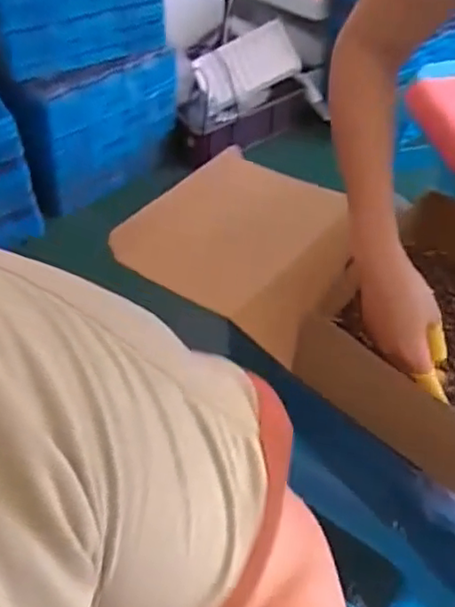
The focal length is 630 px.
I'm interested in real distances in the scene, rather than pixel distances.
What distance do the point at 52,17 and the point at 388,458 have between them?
1.30 metres

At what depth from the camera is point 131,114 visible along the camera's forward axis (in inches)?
66.42

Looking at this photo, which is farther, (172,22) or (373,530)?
(172,22)

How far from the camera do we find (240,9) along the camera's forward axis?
219.4 cm

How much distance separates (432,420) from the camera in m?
0.51

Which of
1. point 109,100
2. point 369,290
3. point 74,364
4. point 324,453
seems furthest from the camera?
point 109,100

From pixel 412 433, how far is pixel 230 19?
71.86 inches

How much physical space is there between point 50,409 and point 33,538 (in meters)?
0.04

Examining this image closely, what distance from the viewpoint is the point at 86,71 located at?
1.52 m

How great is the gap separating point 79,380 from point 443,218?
1.809 ft

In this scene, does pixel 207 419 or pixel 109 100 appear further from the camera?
pixel 109 100

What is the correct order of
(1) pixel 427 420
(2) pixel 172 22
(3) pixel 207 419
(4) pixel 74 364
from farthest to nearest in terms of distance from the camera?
(2) pixel 172 22 → (1) pixel 427 420 → (3) pixel 207 419 → (4) pixel 74 364

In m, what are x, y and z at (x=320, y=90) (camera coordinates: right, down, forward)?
(0.286, -0.657, 1.892)

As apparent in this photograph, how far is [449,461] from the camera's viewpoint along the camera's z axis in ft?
1.74

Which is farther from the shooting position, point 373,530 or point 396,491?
point 373,530

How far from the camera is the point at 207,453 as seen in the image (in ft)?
0.86

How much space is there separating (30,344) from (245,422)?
12.2 centimetres

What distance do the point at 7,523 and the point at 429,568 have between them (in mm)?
603

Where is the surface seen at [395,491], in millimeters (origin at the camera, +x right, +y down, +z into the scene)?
(166, 185, 622)

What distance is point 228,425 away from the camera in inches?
11.02

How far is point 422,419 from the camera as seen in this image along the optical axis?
1.716ft

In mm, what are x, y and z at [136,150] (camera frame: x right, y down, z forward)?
(-258, -435, 1774)

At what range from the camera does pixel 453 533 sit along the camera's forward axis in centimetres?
58.8
